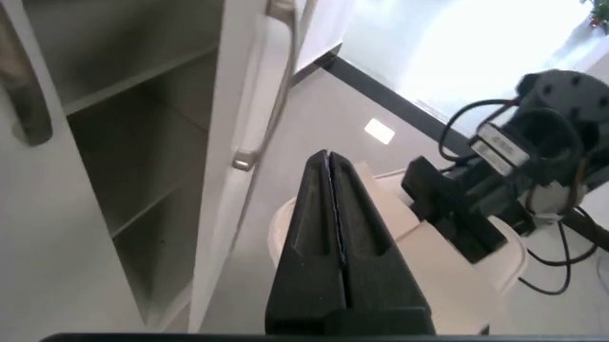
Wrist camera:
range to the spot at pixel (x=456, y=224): 0.275 meters.
